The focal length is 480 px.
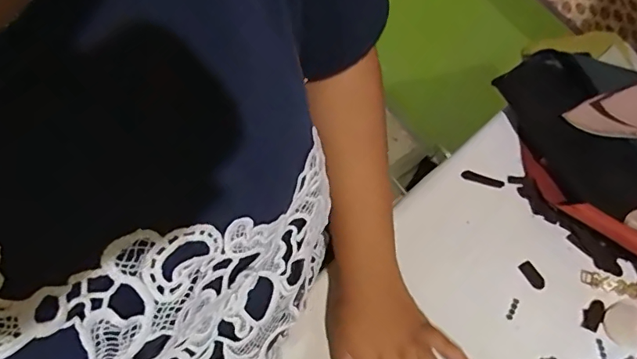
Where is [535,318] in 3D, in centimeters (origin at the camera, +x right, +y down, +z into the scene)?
(20.2, 12.9, 44.9)

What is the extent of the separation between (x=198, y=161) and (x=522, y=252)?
1.251 feet

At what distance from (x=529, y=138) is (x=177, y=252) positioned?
0.412 m

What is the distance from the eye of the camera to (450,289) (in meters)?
0.471

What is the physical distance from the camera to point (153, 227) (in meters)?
0.195

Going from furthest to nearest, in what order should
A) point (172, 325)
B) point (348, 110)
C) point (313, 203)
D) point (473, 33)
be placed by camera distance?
point (473, 33)
point (348, 110)
point (313, 203)
point (172, 325)

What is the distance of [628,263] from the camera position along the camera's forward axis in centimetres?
46.2

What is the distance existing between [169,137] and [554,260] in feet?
1.357

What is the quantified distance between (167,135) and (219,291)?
87 millimetres

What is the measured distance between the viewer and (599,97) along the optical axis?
1.600 feet

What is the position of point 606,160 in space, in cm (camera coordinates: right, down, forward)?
(28.6, -1.9, 48.0)

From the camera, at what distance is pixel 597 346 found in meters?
0.438

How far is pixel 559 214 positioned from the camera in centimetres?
47.6

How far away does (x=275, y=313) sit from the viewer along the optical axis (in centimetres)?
28.9

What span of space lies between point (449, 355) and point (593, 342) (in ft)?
0.483

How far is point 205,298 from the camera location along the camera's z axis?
227 millimetres

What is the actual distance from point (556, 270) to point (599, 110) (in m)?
0.166

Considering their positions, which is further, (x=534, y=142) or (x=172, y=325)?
(x=534, y=142)

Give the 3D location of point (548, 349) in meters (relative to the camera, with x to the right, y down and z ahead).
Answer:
(0.208, 0.153, 0.438)

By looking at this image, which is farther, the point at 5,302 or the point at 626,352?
the point at 626,352

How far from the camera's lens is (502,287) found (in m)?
0.463

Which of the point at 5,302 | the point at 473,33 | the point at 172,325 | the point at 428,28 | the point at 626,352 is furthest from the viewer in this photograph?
the point at 428,28

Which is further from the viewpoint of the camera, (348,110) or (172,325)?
(348,110)
